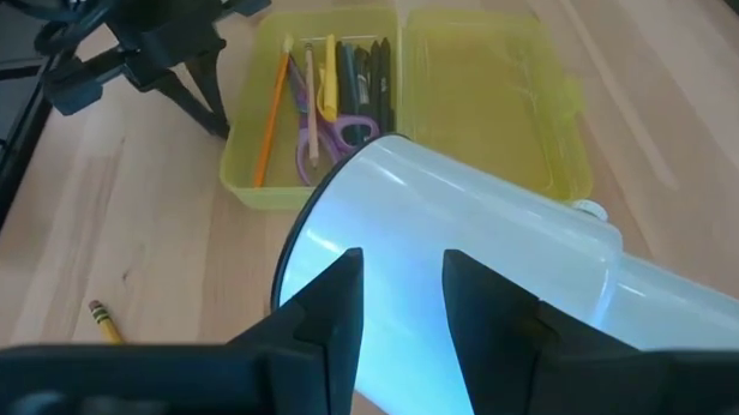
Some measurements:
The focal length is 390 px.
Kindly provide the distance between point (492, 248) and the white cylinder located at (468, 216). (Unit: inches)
0.5 inches
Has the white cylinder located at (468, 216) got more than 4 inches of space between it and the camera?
Yep
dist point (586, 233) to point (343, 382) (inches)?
3.8 inches
